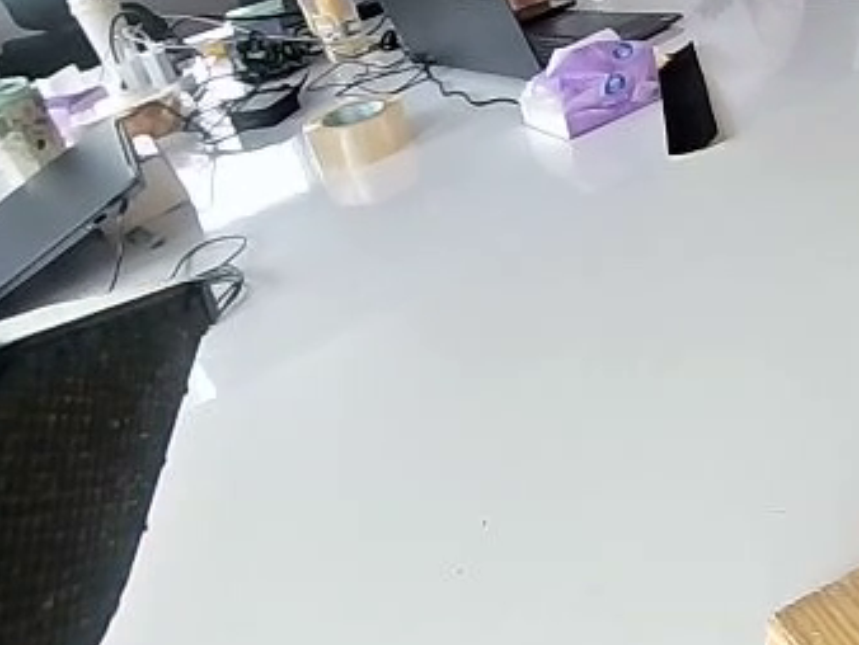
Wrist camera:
Quick one: is the purple tissue pack under 4 inches wide?
=> yep
How long is the purple tissue pack in actual size, in inches?
=> about 5.6 inches
From where this photo was taken, how far away is the purple tissue pack, in inches?
=> about 29.0 inches
